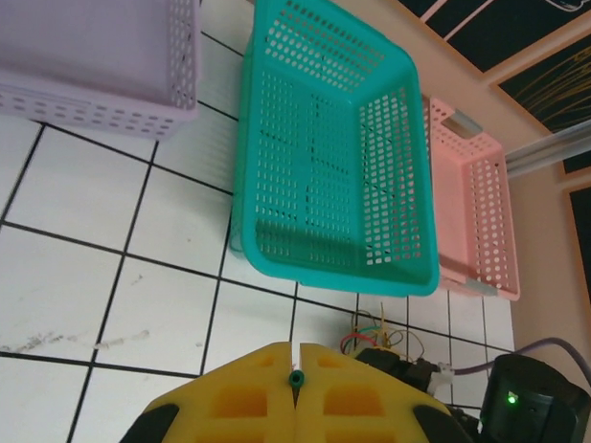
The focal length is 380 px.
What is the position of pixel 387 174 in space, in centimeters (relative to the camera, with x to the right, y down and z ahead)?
(12.7, -6.5, 52.7)

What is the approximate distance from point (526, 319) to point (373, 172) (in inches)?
18.77

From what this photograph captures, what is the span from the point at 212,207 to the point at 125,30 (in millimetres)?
216

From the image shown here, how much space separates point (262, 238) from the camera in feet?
1.461

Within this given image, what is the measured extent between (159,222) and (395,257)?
28.9 cm

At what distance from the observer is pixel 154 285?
36.5 cm

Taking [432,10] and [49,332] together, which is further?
[432,10]

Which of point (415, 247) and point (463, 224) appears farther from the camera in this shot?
point (463, 224)

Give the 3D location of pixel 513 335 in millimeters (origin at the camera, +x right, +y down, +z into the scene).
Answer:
(436, 228, 755)

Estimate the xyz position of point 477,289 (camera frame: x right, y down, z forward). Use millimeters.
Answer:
(258, 97, 538)

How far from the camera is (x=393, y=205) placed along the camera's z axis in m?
0.512

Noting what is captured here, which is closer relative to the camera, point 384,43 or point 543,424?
point 543,424

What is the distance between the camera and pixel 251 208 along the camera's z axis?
12.91 inches

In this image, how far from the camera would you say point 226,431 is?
58 millimetres

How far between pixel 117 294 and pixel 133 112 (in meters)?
0.166

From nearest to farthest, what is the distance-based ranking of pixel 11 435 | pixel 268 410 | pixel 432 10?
pixel 268 410 < pixel 11 435 < pixel 432 10

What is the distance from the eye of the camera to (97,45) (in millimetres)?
390

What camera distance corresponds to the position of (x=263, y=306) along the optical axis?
1.399ft

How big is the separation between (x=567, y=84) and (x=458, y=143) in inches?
8.09

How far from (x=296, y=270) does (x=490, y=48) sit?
53.3 centimetres

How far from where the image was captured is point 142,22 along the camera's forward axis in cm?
42.6

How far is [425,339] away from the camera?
566 millimetres

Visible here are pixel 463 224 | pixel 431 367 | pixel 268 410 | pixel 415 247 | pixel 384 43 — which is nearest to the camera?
pixel 268 410
